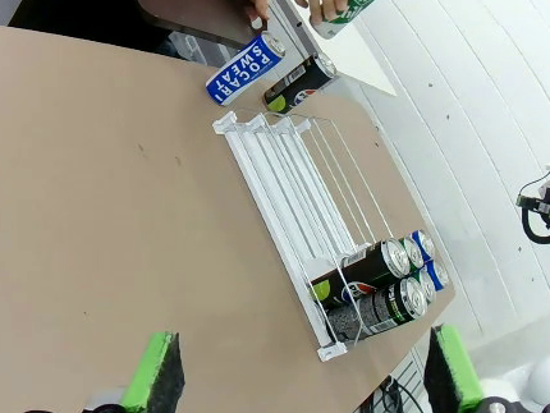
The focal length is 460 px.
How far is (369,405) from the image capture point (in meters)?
0.879

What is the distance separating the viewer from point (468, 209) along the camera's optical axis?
1.987 metres

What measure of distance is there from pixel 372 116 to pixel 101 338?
2.016m

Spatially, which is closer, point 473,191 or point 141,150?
point 141,150

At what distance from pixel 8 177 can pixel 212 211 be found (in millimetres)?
269

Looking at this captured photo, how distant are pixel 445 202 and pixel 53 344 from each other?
1965 millimetres

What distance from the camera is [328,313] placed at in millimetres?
640

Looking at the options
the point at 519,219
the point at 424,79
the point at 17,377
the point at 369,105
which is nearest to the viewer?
the point at 17,377

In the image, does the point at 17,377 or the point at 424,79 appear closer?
the point at 17,377

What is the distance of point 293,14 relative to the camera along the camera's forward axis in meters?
1.316

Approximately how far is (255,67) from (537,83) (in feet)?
5.411

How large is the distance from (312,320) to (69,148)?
0.394 meters

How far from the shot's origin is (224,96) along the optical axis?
70.9cm

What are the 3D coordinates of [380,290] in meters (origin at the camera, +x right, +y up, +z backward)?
(0.139, -0.110, -0.589)

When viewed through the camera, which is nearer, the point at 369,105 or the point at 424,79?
the point at 424,79

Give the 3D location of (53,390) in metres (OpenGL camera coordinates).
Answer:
(-0.183, -0.154, -0.333)

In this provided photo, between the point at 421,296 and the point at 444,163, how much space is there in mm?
1599

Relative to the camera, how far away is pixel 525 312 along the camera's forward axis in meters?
1.850

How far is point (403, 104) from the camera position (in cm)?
213.2

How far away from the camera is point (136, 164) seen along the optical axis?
526 mm

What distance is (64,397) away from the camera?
338 millimetres

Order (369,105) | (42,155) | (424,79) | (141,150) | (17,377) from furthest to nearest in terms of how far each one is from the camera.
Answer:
1. (369,105)
2. (424,79)
3. (141,150)
4. (42,155)
5. (17,377)

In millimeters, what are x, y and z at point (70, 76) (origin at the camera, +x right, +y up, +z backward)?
(-245, 159, -507)
